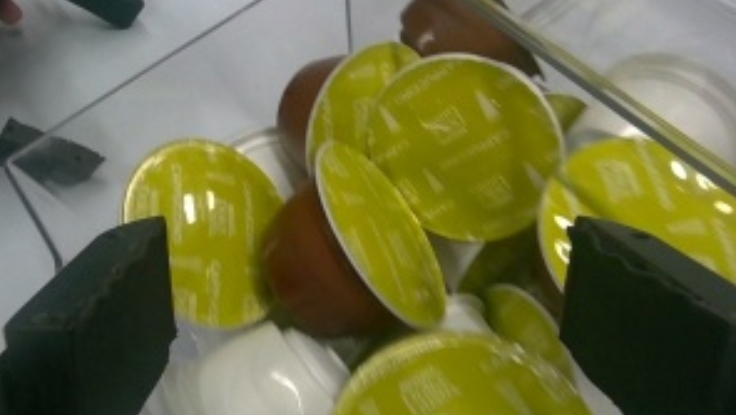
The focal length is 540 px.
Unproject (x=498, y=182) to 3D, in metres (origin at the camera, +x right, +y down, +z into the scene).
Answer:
(0.034, -0.007, 0.146)

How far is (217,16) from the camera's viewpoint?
0.285 meters

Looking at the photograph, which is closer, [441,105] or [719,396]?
[719,396]

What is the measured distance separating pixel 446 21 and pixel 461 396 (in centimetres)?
11.0

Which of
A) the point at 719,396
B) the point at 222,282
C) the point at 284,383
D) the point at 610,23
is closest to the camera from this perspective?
the point at 719,396

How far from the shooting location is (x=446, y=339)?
11.9 cm

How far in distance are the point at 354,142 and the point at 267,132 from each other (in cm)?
3.6

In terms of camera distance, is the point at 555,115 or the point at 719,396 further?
the point at 555,115

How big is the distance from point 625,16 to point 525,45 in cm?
18.3

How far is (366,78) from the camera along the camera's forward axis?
5.98 inches

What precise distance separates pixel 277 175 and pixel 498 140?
69mm

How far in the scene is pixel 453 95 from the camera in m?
0.142

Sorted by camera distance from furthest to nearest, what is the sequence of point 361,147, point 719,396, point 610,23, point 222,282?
point 610,23 > point 361,147 > point 222,282 > point 719,396

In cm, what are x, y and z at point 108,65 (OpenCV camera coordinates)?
(-13.5, -7.4, 27.0)

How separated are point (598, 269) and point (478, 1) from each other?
0.073 metres

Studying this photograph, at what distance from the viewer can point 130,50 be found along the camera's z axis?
0.274 metres

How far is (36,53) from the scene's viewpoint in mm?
274

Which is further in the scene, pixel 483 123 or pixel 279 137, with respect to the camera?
pixel 279 137

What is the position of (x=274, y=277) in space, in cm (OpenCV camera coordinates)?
(-2.3, 1.7, 13.2)

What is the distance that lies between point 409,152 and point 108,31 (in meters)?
0.213

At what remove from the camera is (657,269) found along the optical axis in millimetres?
77

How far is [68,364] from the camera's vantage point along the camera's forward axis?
58 mm

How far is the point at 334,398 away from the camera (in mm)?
115
